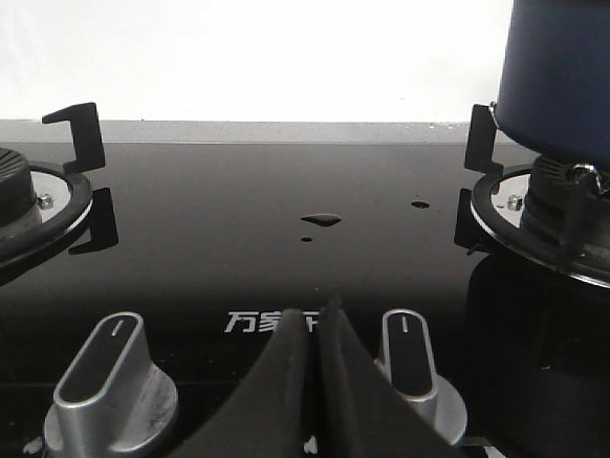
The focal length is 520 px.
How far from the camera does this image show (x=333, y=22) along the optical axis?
0.519 m

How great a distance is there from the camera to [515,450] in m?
0.187

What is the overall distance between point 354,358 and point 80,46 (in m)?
0.546

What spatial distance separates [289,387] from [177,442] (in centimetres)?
11.8

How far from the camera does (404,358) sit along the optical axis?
0.544ft

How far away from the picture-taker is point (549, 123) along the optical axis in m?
0.261

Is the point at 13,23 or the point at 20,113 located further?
the point at 20,113

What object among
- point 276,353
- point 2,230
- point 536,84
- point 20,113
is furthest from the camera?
point 20,113

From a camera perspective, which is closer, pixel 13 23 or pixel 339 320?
pixel 339 320

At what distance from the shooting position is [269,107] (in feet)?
1.841

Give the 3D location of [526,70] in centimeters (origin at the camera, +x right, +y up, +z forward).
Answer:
(11.7, 8.3, 26.8)

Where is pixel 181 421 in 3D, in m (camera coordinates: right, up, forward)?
(-0.045, -0.070, 0.195)

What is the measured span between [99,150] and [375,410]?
0.361 m

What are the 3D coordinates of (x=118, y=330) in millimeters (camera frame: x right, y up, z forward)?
(-63, -34, 180)

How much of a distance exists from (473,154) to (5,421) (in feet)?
1.072

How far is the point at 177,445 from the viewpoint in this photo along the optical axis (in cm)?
18.1

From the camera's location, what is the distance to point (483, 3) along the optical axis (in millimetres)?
506

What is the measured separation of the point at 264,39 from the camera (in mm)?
528

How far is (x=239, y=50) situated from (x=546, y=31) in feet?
1.152

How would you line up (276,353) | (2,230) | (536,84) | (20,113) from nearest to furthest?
(276,353) < (536,84) < (2,230) < (20,113)

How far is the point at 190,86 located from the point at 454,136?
0.282 metres

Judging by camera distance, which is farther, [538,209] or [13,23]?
[13,23]

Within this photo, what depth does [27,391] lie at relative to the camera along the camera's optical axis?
8.48 inches
